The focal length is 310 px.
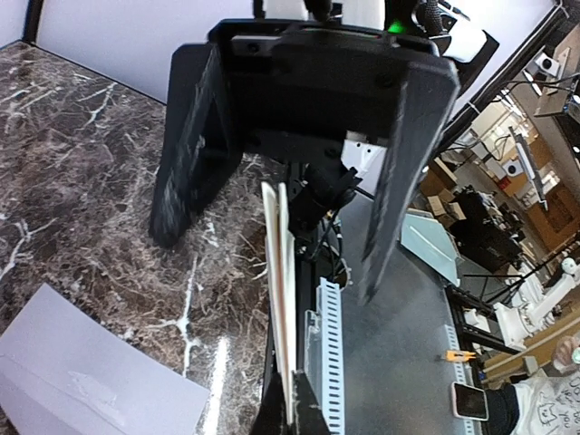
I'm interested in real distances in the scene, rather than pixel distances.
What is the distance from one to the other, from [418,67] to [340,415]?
16.39 inches

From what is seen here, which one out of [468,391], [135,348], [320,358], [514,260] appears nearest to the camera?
[135,348]

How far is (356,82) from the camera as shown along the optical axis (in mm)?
108

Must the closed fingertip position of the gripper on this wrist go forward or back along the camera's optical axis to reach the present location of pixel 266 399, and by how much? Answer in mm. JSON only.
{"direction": "back", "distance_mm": 18}

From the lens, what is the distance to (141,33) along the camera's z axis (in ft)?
1.77

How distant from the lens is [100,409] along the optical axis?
0.23m

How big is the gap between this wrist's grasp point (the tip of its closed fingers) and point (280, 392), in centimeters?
1.7

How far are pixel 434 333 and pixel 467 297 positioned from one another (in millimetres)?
225

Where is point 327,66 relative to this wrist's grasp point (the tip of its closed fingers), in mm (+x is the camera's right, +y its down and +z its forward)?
(15, -111, 14)

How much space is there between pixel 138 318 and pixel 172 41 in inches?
21.57

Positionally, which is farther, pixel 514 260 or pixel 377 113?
pixel 514 260

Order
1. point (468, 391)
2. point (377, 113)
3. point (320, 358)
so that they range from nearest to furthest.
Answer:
point (377, 113) < point (320, 358) < point (468, 391)

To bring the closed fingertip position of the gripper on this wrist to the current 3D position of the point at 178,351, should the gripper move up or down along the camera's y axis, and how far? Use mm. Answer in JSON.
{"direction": "down", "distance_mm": 94}

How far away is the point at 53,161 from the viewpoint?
357mm

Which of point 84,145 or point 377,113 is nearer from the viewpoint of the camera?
point 377,113

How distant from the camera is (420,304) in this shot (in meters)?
0.63

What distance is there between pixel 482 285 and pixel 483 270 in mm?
399

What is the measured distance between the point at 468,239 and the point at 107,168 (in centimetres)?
353.5

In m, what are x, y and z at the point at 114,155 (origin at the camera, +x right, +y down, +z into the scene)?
(-0.262, -0.099, 0.432)

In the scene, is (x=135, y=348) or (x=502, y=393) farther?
(x=502, y=393)

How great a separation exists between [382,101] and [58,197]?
0.40m

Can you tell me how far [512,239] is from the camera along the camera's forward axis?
2982 mm

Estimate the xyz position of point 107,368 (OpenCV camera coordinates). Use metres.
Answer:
(-0.177, 0.151, 0.256)

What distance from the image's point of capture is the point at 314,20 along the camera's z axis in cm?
12.8

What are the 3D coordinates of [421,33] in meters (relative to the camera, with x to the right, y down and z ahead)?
(0.096, -0.128, 0.174)

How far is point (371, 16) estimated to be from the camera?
133 millimetres

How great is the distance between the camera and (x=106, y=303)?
0.30m
